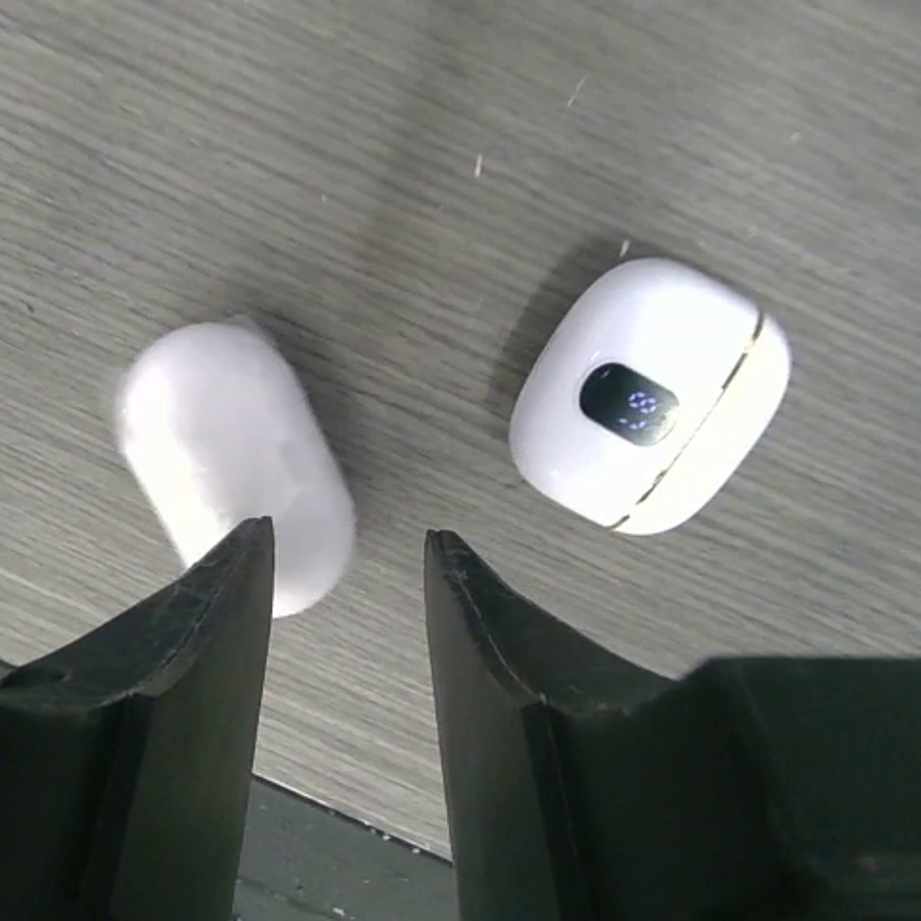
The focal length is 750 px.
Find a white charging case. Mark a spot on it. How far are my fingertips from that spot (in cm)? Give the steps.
Where the fingertips would meet: at (345, 550), depth: about 14.9 cm
White charging case: at (657, 382), depth: about 14.0 cm
Forward = object depth - fingertip depth = 14.0 - 14.9 = -0.9 cm
Right of the fingertips: about 5.8 cm
Down from the fingertips: about -3.2 cm
Total distance = sqrt(forward^2 + right^2 + down^2) = sqrt((-0.9)^2 + 5.8^2 + (-3.2)^2) = 6.7 cm
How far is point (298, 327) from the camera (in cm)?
17.0
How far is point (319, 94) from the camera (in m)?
0.152
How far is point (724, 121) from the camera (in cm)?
14.4
